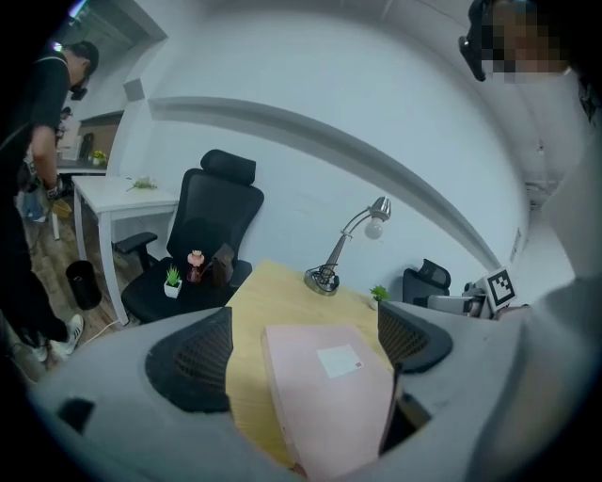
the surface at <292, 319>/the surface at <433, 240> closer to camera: the surface at <292, 319>
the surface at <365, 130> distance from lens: 66.0 centimetres
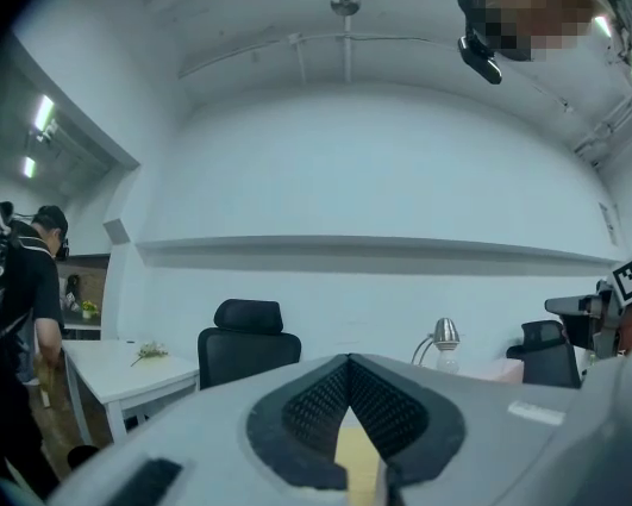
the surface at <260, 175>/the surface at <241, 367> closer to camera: the surface at <241, 367>
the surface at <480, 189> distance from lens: 80.5 centimetres
